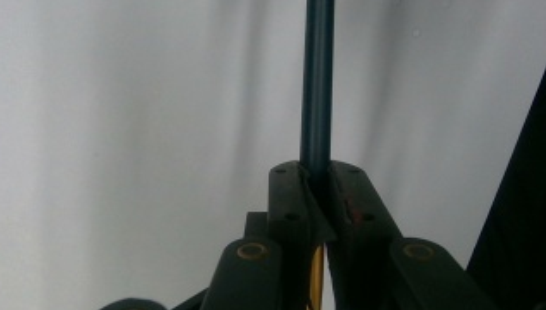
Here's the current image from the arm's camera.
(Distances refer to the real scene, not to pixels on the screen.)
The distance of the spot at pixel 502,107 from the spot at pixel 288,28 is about 0.098 m.
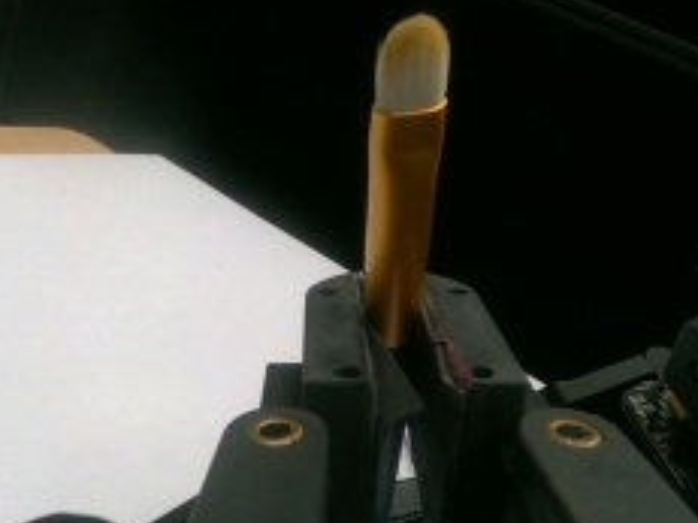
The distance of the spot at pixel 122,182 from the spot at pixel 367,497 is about 0.493 m.
